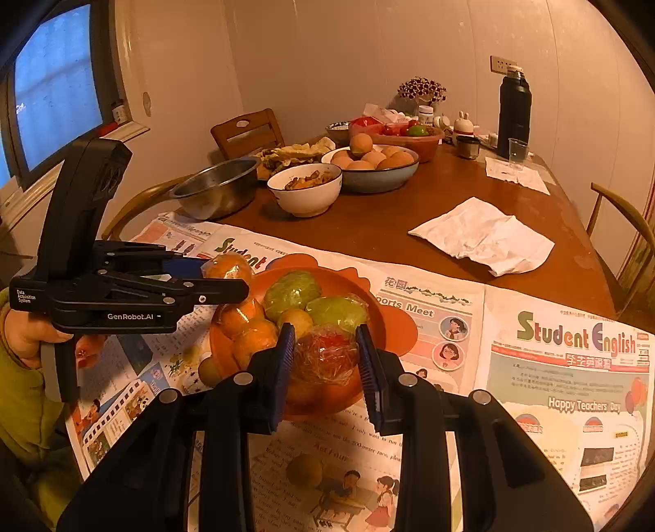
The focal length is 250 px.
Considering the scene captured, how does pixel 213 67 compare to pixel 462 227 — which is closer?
pixel 462 227

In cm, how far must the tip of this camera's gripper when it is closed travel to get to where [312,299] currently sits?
7.8

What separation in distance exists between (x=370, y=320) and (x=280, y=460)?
129 millimetres

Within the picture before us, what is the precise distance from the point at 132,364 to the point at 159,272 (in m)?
0.124

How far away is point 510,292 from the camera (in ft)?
0.675

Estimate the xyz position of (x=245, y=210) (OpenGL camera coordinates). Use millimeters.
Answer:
(-146, 109, -434)

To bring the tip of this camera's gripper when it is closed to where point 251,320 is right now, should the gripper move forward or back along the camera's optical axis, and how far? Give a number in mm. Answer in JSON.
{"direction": "forward", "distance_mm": 55}

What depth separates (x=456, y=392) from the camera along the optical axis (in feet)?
0.496

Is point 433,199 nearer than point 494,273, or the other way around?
point 494,273

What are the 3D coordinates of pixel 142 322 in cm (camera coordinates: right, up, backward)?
(-9.6, -2.8, -10.5)

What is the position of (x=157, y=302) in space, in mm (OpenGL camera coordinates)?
(-89, -17, -112)

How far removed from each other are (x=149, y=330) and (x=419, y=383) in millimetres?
131

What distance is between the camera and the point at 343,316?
0.574 feet

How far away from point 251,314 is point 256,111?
1.422 meters

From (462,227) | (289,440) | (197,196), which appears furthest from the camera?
(197,196)

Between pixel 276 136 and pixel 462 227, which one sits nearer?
pixel 462 227

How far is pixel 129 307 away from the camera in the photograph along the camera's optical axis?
0.320 ft

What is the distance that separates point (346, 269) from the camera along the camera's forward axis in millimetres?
233

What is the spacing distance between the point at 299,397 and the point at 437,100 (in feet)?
3.316

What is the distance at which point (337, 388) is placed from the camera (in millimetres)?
162

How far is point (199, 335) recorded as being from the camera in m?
0.223

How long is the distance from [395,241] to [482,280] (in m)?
0.119

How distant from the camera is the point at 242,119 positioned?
41.59 inches

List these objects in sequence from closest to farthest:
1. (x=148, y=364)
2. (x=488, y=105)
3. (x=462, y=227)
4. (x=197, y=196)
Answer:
(x=148, y=364)
(x=462, y=227)
(x=197, y=196)
(x=488, y=105)

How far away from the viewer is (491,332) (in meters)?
0.182

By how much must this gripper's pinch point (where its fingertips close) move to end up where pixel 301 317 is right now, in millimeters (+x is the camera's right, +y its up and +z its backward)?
(-17, 5, -34)

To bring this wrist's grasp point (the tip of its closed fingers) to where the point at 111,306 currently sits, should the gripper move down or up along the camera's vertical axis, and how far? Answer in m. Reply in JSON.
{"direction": "up", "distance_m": 0.018}
